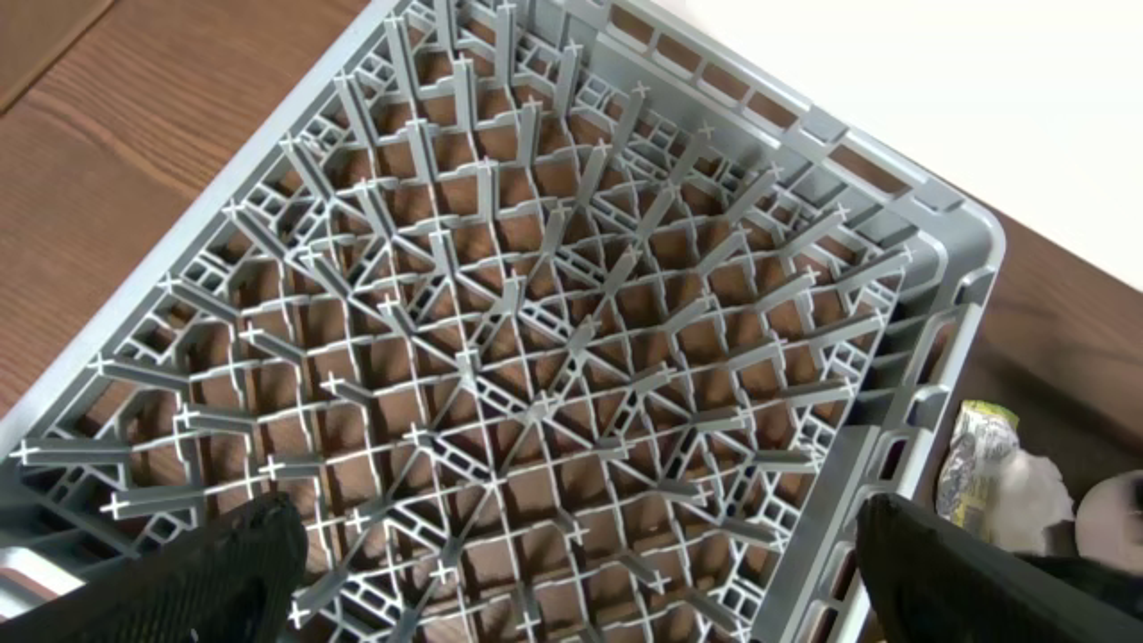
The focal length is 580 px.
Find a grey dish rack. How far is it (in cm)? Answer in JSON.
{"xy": [549, 311], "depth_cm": 43.5}
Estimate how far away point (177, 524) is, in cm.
36.7
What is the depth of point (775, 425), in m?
0.44
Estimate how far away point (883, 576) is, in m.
0.09
